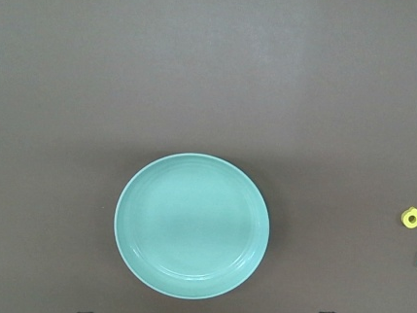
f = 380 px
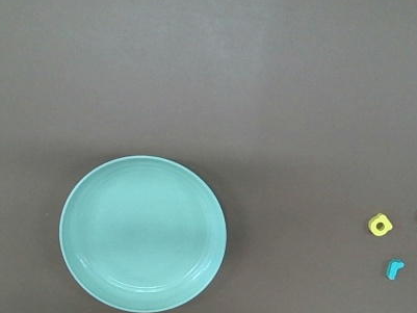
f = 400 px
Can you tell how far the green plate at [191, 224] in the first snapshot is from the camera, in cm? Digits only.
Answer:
50.0
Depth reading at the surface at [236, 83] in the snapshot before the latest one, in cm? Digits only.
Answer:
47.1
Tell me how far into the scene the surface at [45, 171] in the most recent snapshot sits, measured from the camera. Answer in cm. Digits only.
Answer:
47.3
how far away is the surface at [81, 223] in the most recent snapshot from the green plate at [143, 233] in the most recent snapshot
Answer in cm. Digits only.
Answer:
7.7
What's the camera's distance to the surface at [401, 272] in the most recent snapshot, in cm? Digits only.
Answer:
52.9
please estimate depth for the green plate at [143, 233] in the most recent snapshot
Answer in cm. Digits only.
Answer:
49.0
